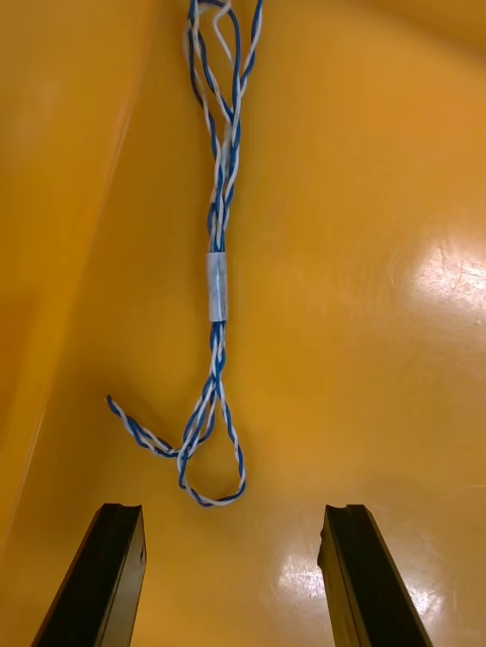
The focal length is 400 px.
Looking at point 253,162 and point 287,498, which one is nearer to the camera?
point 253,162

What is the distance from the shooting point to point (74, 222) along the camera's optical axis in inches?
4.54

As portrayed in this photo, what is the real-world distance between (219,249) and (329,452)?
77mm

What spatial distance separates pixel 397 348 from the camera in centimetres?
12.7

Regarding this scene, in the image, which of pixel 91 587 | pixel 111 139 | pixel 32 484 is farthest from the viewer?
pixel 32 484

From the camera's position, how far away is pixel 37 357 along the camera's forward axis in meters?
0.122

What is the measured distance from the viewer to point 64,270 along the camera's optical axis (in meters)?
0.118

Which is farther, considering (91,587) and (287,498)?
(287,498)

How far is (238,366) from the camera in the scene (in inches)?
4.99

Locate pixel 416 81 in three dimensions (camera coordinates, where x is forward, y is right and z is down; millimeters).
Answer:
(111, 51, -68)

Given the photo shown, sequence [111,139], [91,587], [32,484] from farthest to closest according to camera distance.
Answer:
[32,484]
[111,139]
[91,587]

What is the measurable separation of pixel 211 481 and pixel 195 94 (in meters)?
0.119

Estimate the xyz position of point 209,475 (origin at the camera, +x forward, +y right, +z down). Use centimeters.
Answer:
(13.4, -0.8, 5.1)

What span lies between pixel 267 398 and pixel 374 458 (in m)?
0.043

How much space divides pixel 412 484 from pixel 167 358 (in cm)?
9.4

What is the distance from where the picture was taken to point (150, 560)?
0.461 feet

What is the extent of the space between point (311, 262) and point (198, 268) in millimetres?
34

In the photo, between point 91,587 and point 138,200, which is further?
point 138,200

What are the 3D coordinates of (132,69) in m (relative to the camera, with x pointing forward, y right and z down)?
(0.109, -0.028, -0.070)

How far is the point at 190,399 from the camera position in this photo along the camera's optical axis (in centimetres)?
12.8

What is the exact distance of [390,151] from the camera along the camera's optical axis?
11.5cm

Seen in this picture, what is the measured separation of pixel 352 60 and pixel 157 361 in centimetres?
10.4

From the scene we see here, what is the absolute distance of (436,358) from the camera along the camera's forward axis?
0.127 meters
